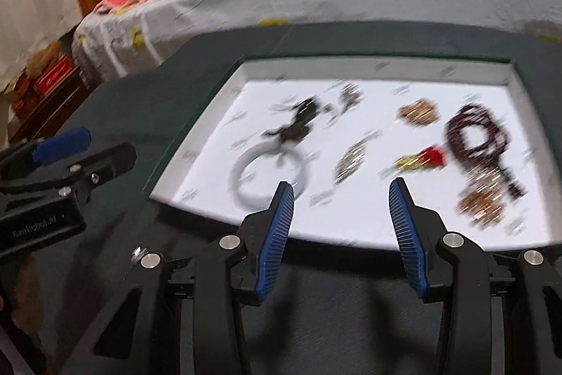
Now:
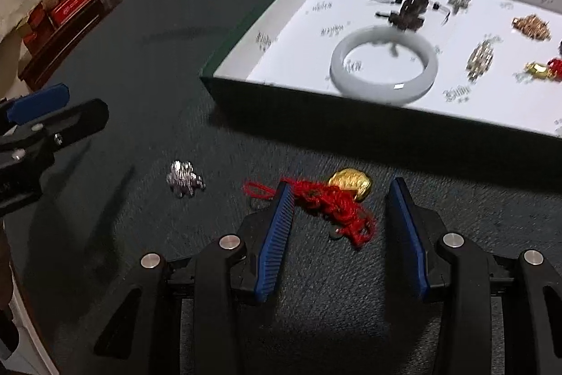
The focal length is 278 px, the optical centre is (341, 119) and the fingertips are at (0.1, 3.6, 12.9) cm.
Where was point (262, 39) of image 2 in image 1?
[189, 154]
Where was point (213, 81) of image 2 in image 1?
[149, 200]
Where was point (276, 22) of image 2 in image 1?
[201, 136]
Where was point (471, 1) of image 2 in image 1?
[362, 95]
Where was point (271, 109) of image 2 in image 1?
[185, 220]
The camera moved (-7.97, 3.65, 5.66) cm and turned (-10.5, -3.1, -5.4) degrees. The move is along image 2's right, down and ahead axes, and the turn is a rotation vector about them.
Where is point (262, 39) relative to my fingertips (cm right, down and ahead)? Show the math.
Same point in image 1: (189, 154)
Lens distortion: too large to triangulate
Depth ≈ 19.8 cm
Right of the camera ≈ -6.0 cm
Down from the camera ≈ -6.0 cm
Offset = (right, down, depth) - fingertips = (-6.0, -6.0, 19.8) - (0.1, 3.6, 12.9) = (-6.1, -9.6, 6.9) cm
Is that point where the fingertips would close? no
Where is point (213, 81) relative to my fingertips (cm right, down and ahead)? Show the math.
Same point in image 1: (149, 200)
Lens distortion: too large to triangulate
Depth ≈ 14.2 cm
Right of the camera ≈ -7.2 cm
Down from the camera ≈ -2.1 cm
Offset = (right, down, depth) - fingertips = (-7.2, -2.1, 14.2) - (0.1, 3.6, 12.9) = (-7.3, -5.7, 1.3) cm
Is that point where the fingertips would close? no
